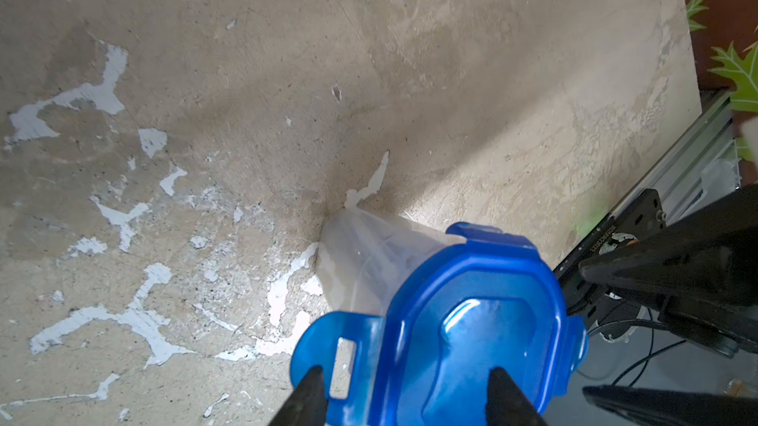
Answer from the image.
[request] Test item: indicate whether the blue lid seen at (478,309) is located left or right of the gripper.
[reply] right
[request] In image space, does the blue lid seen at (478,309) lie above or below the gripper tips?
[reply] above
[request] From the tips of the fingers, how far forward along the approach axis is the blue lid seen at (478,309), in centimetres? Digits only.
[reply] 2.3
